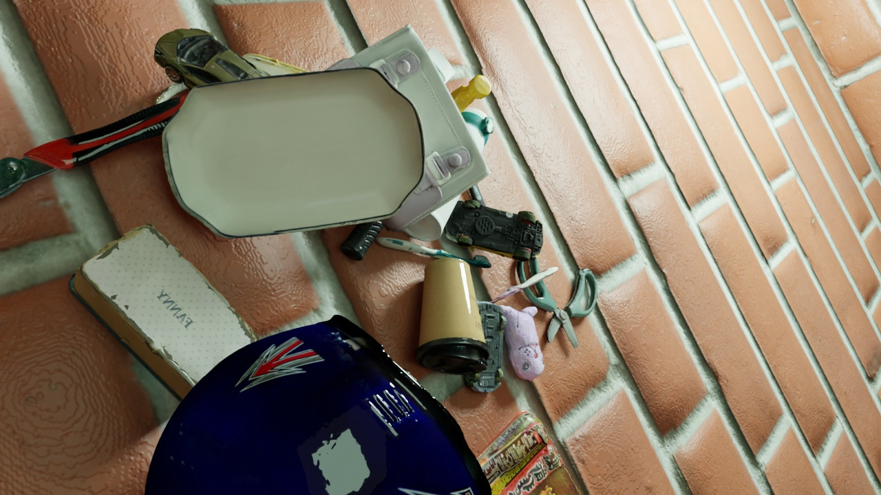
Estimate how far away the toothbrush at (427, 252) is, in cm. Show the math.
Edge pixels: (375, 240), (491, 264)
Actual size across the view ≈ 16.2 cm
Size in the image = √((491 - 375)² + (264 - 240)²) = 118 px
Focal length ≈ 630 px
Depth = focal length · actual size / size in the image = 630 · 16.2 / 118 = 86.5 cm
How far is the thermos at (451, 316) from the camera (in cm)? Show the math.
Edge pixels: (459, 259), (447, 373)
Actual size across the view ≈ 14.5 cm
Size in the image = √((459 - 447)² + (373 - 259)²) = 115 px
Depth = focal length · actual size / size in the image = 630 · 14.5 / 115 = 79.4 cm
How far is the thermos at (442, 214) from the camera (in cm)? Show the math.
Edge pixels: (483, 111), (419, 240)
Actual size across the view ≈ 20.3 cm
Size in the image = √((483 - 419)² + (240 - 111)²) = 144 px
Depth = focal length · actual size / size in the image = 630 · 20.3 / 144 = 88.8 cm
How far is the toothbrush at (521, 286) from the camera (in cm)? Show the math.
Edge pixels: (491, 301), (558, 267)
Actual size across the view ≈ 10.9 cm
Size in the image = √((558 - 491)² + (301 - 267)²) = 75 px
Depth = focal length · actual size / size in the image = 630 · 10.9 / 75 = 91.6 cm
